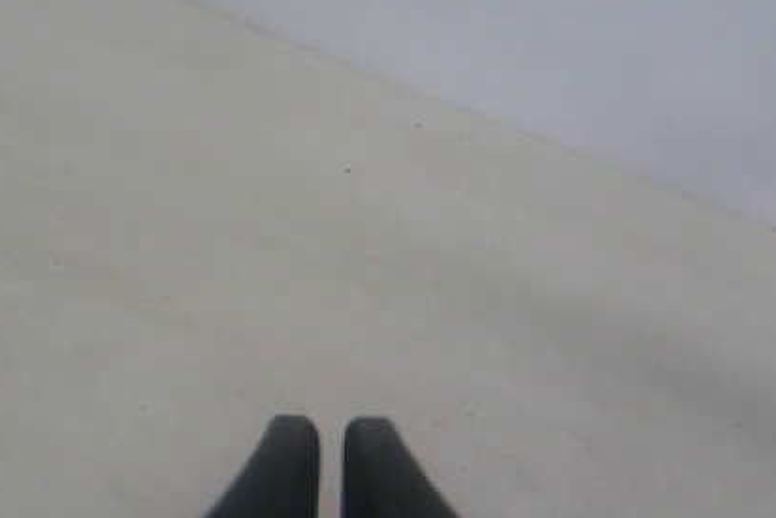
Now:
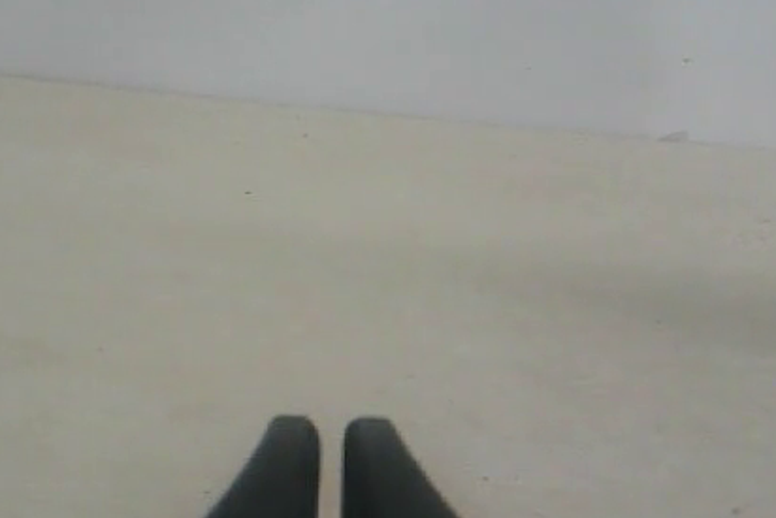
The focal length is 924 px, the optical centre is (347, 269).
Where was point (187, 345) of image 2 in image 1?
[251, 323]
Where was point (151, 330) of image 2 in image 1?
[220, 297]
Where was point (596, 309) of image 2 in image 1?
[671, 402]
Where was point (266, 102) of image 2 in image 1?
[384, 85]
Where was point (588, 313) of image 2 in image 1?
[662, 404]
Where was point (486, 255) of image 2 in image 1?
[571, 311]
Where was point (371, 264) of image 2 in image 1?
[453, 288]
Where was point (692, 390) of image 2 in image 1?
out of view
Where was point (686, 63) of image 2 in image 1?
out of view
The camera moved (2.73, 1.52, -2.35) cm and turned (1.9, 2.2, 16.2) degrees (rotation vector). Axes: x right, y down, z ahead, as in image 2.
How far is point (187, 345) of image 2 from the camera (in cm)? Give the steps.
Match in image 1: (251, 323)
Lens distortion: small
Without the rotation = (251, 323) rotated by (-1.9, -2.2, -16.2) degrees = (238, 384)
Shift in x = 238 - 187 = 51 px
Pixels from centre = 238 - 347 = -109 px
Depth = (focal length * move right - pixels from centre * move ahead) / shift = (924 * 2.73 - (-109) * (-2.35)) / 51 = (2522.52 - 256.15) / 51 = 2266.37 / 51 = 44.4 cm
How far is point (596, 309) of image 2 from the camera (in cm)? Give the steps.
Match in image 1: (671, 402)
Lens distortion: small
Without the rotation = (671, 402) rotated by (-1.9, -2.2, -16.2) degrees = (661, 341)
Shift in x = 661 - 596 = 65 px
Pixels from centre = 661 - 347 = 314 px
Depth = (focal length * move right - pixels from centre * move ahead) / shift = (924 * 2.73 - 314 * (-2.35)) / 65 = (2522.52 - (-737.9)) / 65 = 3260.42 / 65 = 50.2 cm
